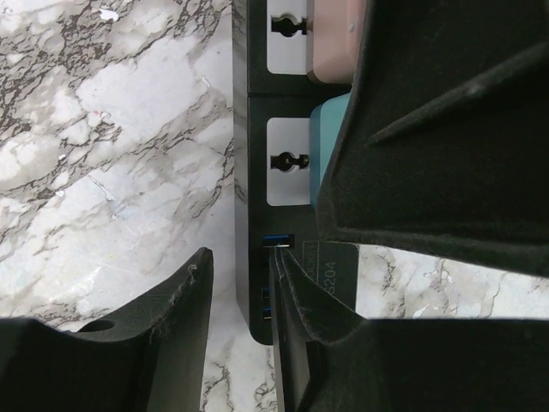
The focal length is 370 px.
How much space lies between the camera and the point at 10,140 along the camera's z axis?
6.72 inches

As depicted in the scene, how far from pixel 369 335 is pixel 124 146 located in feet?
0.565

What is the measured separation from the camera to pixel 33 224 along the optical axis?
17.1cm

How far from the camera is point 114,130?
0.589ft

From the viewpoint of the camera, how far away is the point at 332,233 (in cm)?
10.4

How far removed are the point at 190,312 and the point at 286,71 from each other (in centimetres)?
9.5

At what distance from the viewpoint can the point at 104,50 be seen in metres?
0.180

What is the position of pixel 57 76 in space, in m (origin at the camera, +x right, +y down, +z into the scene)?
(-0.106, -0.063, 0.176)

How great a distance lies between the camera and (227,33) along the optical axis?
191 mm

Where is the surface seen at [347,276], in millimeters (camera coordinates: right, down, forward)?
(32, 31, 161)

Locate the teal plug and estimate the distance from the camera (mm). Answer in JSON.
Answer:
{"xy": [322, 146], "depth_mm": 126}

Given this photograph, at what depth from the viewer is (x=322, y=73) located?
133mm

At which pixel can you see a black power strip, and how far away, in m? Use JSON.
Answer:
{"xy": [252, 215], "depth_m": 0.149}

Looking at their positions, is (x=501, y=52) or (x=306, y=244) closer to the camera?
(x=501, y=52)

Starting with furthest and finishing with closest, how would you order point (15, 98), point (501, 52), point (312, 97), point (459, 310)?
point (459, 310) → point (15, 98) → point (312, 97) → point (501, 52)

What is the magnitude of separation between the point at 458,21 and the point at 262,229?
105 millimetres

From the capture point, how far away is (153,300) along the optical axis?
0.089 meters

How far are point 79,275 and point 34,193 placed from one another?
0.044 meters

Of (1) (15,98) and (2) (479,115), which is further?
(1) (15,98)
